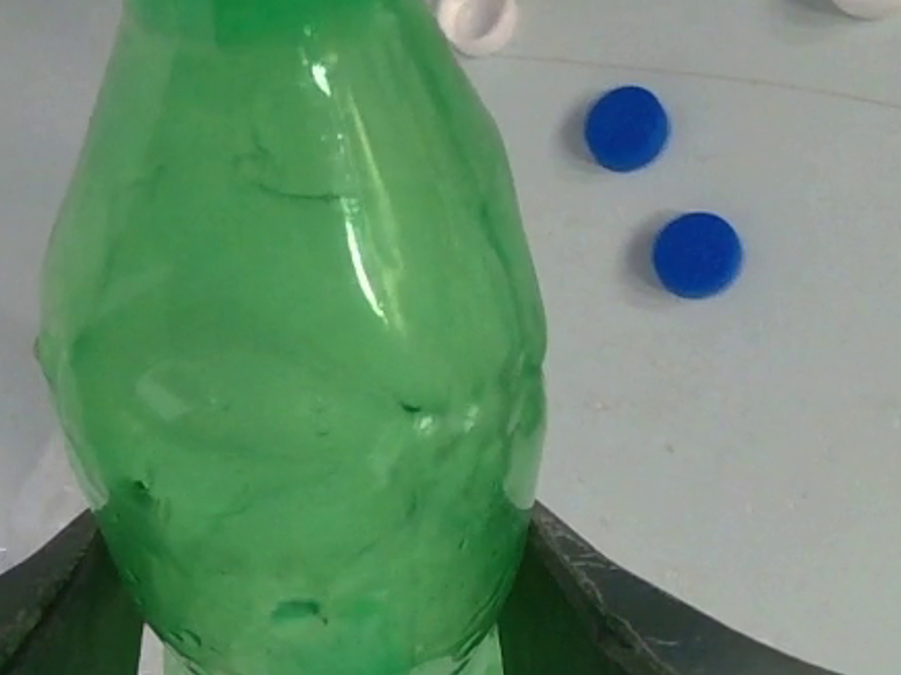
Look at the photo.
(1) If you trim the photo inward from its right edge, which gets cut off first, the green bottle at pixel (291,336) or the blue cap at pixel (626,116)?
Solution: The blue cap
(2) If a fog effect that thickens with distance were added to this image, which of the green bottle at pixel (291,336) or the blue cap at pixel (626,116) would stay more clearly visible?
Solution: The green bottle
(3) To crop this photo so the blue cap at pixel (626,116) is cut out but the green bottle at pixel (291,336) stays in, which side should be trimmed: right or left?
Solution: Right
